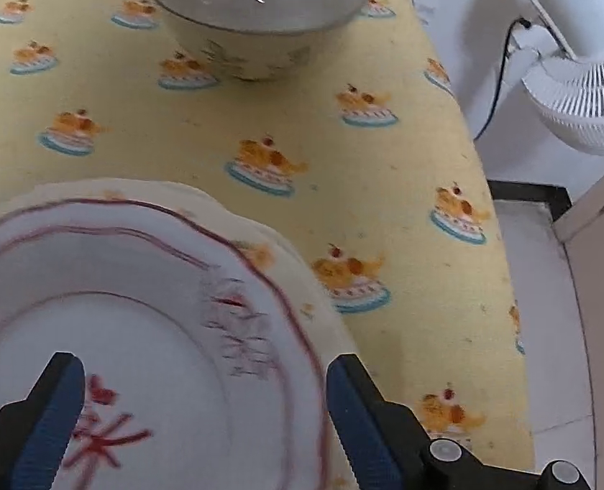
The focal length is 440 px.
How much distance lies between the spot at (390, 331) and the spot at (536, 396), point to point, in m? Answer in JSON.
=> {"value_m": 0.987}
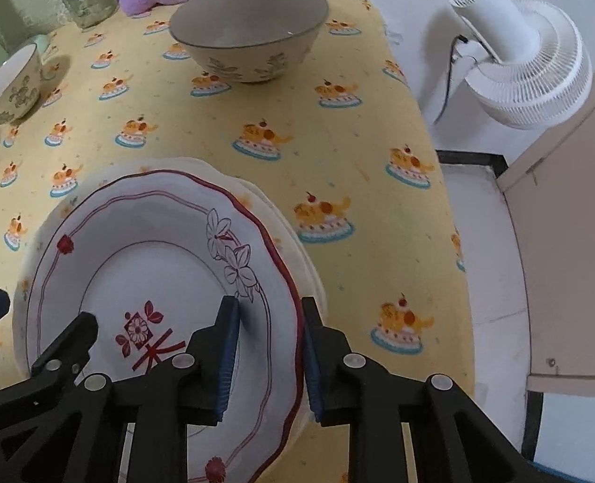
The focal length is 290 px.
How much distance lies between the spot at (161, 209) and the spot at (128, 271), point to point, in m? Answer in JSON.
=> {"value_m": 0.040}
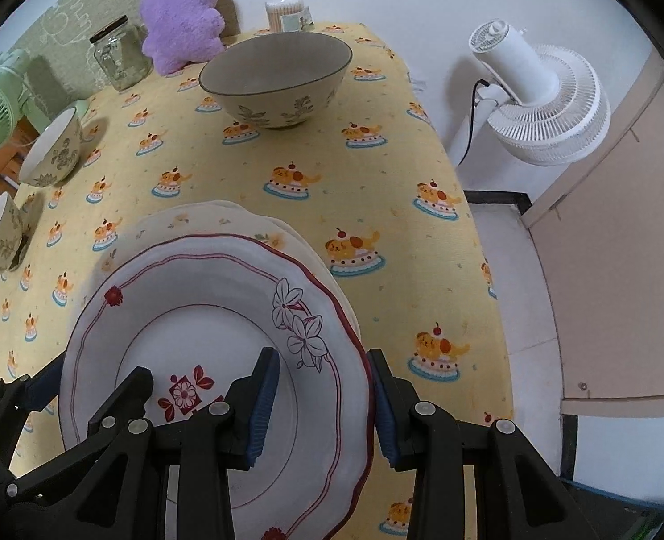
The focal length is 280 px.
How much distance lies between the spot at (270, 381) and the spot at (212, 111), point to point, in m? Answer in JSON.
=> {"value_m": 0.281}
